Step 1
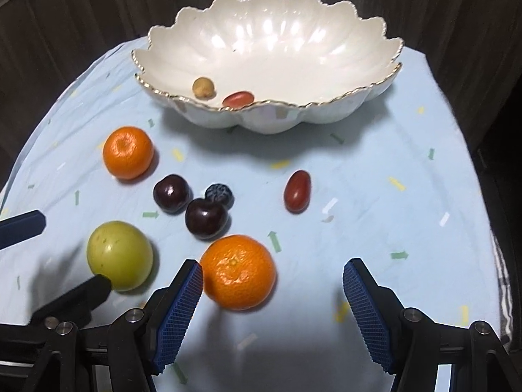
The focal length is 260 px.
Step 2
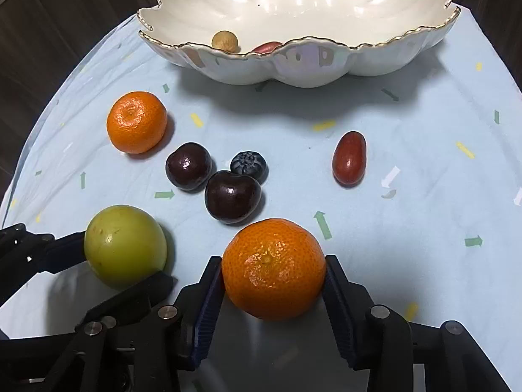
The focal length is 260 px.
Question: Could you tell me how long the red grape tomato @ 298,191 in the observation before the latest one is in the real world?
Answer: close to 1.3 inches

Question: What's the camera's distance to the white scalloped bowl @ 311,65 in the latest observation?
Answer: About 4.8 inches from the camera.

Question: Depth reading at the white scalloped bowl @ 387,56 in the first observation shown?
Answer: 8.7 inches.

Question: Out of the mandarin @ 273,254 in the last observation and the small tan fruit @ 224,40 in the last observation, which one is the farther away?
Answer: The small tan fruit is further away.

